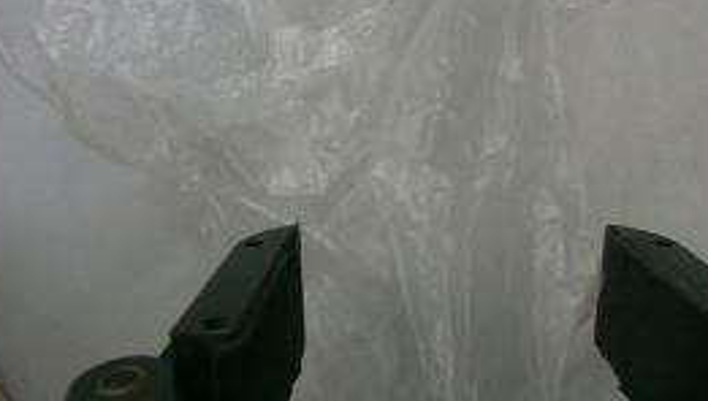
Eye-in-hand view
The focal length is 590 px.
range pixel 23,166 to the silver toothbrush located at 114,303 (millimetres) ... no silver toothbrush in this image
pixel 644,266 distance to camera (millimetres) ... 85
distance camera to pixel 644,58 (millimetres) ... 135
bag pixel ... 440,174
